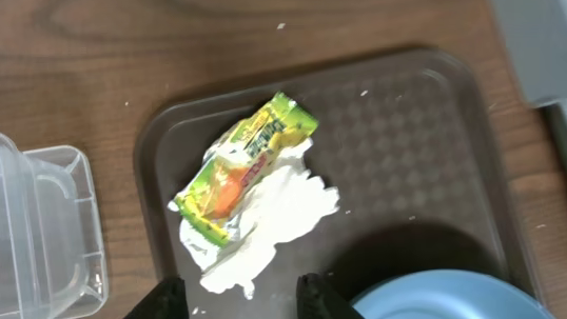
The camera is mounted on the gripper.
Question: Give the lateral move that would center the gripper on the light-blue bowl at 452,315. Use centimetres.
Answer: 18.0 cm to the right.

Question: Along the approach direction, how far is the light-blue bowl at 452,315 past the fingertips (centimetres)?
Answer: Approximately 13.1 cm.

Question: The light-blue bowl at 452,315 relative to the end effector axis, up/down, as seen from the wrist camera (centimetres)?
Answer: Should be 16.2 cm down.

